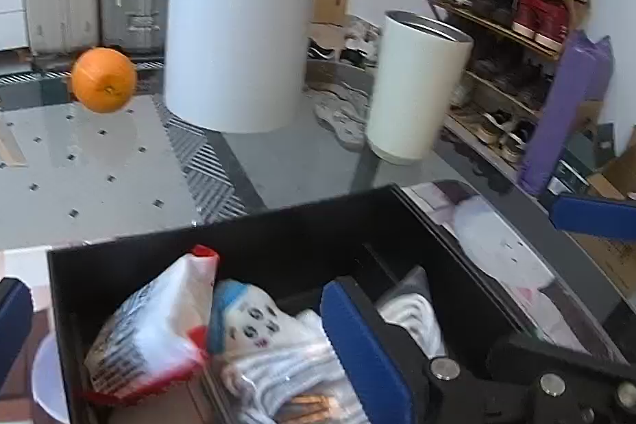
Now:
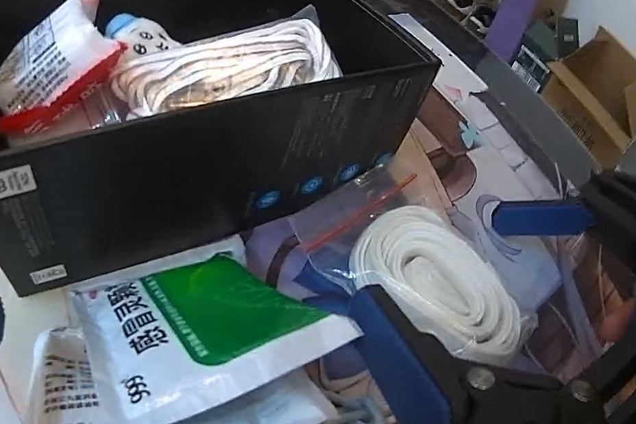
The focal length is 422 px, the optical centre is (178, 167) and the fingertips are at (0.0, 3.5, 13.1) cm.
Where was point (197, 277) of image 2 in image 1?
out of view
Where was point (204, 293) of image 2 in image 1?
out of view
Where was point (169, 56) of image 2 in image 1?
[285, 354]
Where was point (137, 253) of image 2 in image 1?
out of view
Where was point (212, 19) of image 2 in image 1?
[311, 267]
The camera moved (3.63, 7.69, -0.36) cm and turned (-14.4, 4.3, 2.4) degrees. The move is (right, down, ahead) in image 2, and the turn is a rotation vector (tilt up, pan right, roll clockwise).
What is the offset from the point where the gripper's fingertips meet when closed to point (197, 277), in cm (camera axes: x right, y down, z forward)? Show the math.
Match in image 1: out of view, so can't triangulate
Depth by eye ≈ 13.4 cm
Right of the camera = (x - centre x) · depth / focal length = (197 - 178) · 13.4 / 422 = 0.6 cm
Down from the camera = (y - centre y) · depth / focal length = (277 - 167) · 13.4 / 422 = 3.5 cm
Offset = (right, down, depth) - fingertips = (0.6, 3.5, 13.4) - (0.0, 3.5, 13.1) = (0.6, 0.0, 0.3) cm
Between the fingers? yes
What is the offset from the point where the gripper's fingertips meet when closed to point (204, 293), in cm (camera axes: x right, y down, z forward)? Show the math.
Match in image 1: out of view, so can't triangulate
Depth by eye ≈ 12.4 cm
Right of the camera = (x - centre x) · depth / focal length = (204 - 178) · 12.4 / 422 = 0.8 cm
Down from the camera = (y - centre y) · depth / focal length = (293 - 167) · 12.4 / 422 = 3.7 cm
Offset = (right, down, depth) - fingertips = (0.8, 3.7, 12.4) - (0.0, 3.5, 13.1) = (0.8, 0.2, -0.7) cm
Between the fingers? yes
